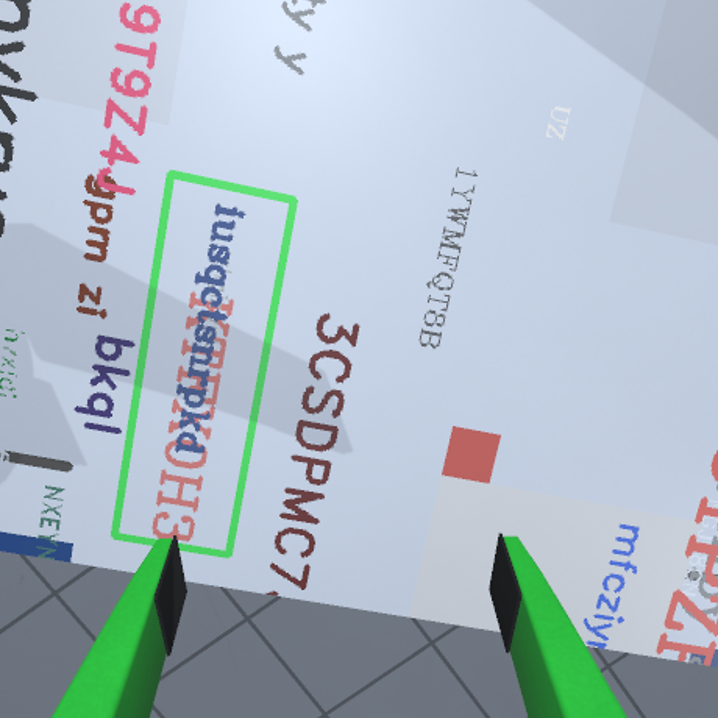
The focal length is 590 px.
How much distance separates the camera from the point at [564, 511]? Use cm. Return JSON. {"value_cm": 14.6}
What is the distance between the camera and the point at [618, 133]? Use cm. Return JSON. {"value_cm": 13.4}
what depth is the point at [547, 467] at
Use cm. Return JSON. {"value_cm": 14.4}
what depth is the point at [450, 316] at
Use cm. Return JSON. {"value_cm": 13.7}
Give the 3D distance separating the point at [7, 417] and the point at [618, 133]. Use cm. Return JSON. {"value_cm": 15.3}
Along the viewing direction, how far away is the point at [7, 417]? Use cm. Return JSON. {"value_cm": 13.3}
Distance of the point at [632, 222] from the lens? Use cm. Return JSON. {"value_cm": 13.8}
